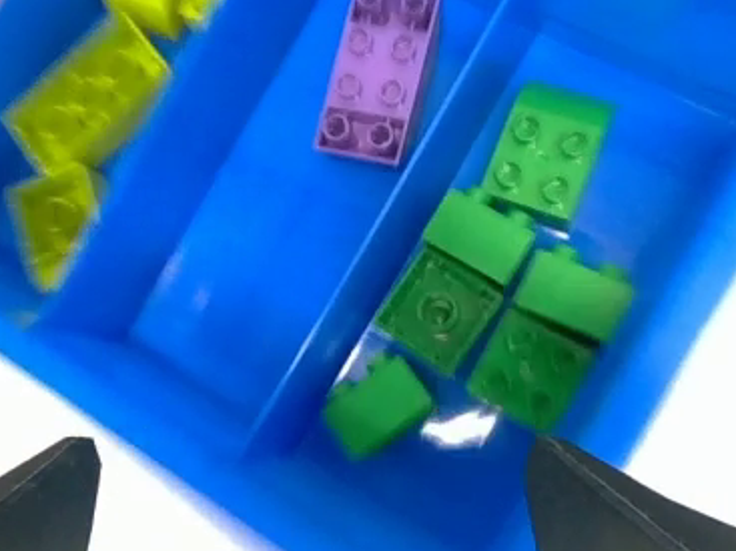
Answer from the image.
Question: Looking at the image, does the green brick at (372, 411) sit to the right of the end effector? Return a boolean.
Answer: true

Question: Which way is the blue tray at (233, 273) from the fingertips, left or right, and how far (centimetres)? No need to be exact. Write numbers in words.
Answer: left three centimetres

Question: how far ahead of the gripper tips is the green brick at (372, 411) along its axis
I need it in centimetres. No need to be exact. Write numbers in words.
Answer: seven centimetres

